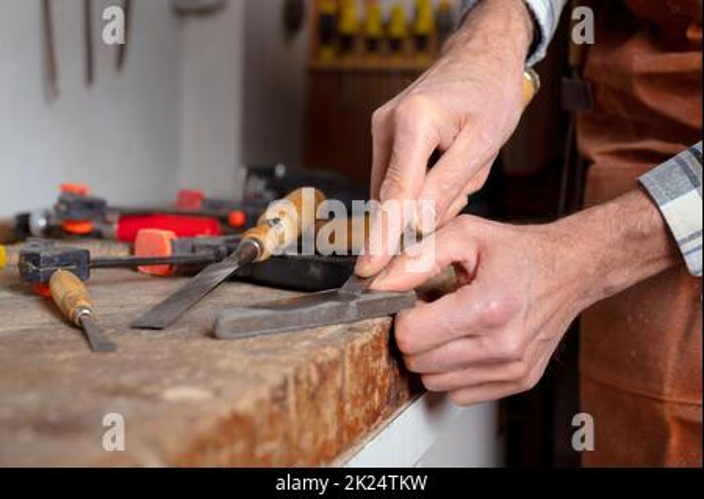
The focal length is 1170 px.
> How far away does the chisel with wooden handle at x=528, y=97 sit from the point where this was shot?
about 706 mm
